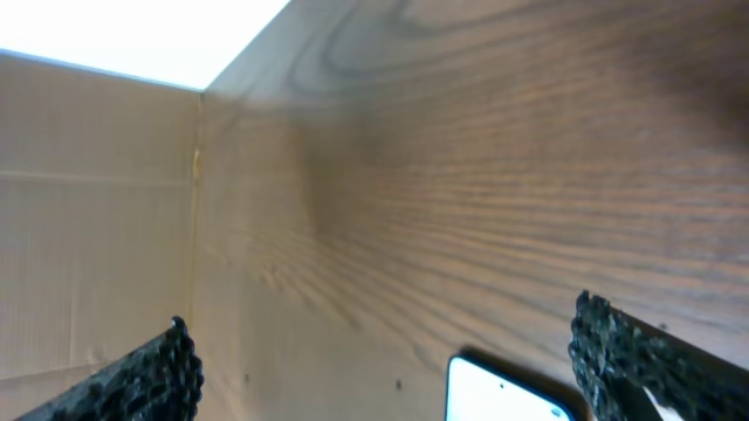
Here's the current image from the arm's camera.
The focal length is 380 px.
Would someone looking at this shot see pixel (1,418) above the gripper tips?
No.
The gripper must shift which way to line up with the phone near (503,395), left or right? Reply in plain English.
In the photo, the phone near (503,395) is found to the right of the gripper.
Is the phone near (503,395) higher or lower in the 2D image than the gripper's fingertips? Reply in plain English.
The phone near (503,395) is lower in the 2D image.
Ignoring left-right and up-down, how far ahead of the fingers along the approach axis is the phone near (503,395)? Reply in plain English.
The axial distance from the jaws to the phone near (503,395) is 6.4 cm.
